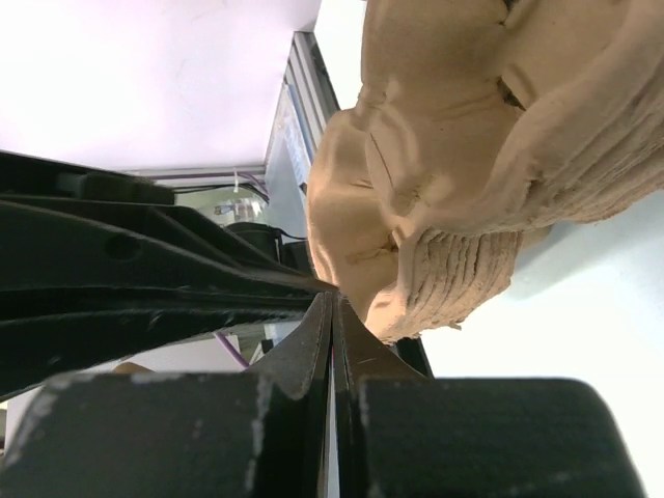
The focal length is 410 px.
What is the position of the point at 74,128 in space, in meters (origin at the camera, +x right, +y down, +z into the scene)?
(-0.381, -0.179, 0.582)

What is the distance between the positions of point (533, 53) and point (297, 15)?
441mm

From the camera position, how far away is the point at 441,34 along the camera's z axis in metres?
0.159

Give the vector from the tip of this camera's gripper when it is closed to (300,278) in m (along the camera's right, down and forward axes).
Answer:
(-0.013, -0.006, 0.014)

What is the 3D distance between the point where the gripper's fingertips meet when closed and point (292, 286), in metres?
0.017

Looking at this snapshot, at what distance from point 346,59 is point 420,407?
0.418m

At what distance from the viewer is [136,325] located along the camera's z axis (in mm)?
132

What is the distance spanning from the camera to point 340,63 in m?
0.411

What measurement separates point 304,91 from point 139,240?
429 millimetres

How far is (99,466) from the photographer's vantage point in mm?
30

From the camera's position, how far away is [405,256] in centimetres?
16.4

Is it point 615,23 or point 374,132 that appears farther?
point 374,132

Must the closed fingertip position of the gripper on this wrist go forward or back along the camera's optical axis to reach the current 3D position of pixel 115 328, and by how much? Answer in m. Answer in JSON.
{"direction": "back", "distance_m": 0.022}

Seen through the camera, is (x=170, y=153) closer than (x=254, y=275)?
No

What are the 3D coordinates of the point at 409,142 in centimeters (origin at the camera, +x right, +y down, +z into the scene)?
(2.7, -4.1, 15.3)

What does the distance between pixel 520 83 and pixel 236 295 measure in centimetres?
12.8

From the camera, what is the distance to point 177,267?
13.6 cm

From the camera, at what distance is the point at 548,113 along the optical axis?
94 millimetres

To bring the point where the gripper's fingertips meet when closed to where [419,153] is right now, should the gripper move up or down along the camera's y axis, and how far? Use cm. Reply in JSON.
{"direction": "up", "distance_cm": 5.3}

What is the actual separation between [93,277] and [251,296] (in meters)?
0.051

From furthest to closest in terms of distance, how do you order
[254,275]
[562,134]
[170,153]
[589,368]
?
[170,153] → [589,368] → [254,275] → [562,134]

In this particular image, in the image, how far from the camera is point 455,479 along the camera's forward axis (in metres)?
0.030

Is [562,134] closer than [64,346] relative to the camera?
Yes

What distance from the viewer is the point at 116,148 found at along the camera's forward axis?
638mm

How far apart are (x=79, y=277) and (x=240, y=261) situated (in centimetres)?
5.9

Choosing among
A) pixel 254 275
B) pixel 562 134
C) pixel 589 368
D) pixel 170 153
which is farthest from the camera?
pixel 170 153

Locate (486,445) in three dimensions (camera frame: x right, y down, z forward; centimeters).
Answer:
(1.2, 1.5, 3.1)
